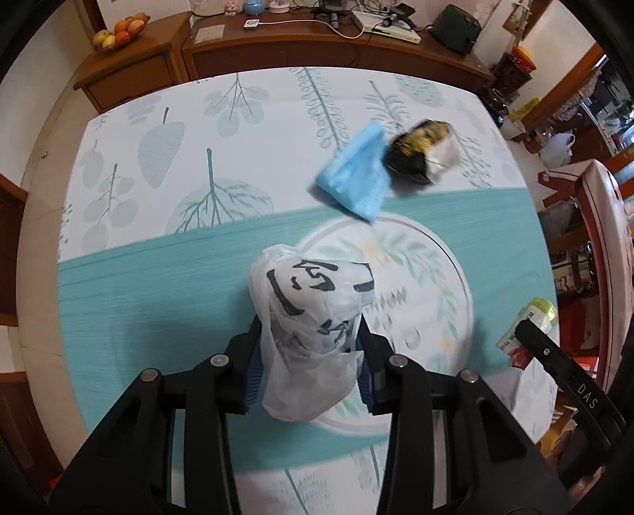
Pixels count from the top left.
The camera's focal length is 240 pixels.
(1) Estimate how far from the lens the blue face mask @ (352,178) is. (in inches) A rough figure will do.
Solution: I'd say 8 in.
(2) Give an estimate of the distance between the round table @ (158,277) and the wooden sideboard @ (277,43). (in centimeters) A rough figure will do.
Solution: I get 105 cm.
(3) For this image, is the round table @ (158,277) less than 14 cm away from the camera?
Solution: no
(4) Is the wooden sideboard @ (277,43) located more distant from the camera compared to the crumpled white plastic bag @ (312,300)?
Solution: yes
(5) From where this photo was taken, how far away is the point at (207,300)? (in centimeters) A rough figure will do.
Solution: 18 cm from the camera.
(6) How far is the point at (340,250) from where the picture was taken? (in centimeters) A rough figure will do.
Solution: About 20 cm.
